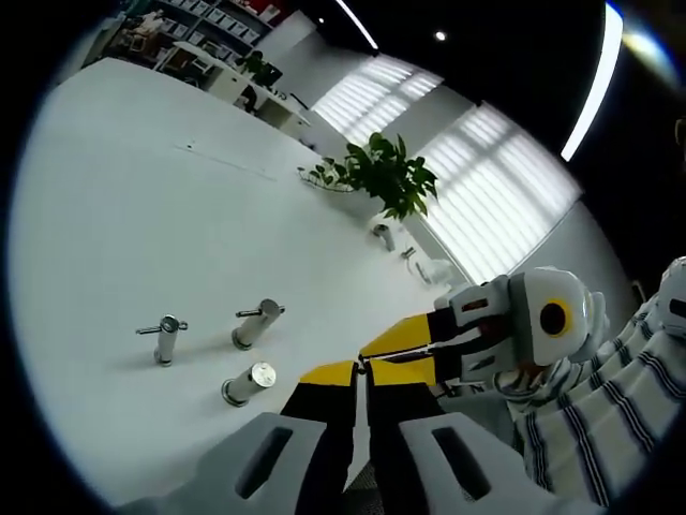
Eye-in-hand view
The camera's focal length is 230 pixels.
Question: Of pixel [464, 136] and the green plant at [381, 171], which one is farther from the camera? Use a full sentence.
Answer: Between the green plant at [381, 171] and pixel [464, 136], the greater distance from the camera belongs to pixel [464, 136].

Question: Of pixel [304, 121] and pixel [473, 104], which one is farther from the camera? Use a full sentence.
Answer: Between pixel [473, 104] and pixel [304, 121], the greater distance from the camera belongs to pixel [304, 121].

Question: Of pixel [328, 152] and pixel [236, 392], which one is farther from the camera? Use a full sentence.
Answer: Between pixel [236, 392] and pixel [328, 152], the greater distance from the camera belongs to pixel [328, 152].

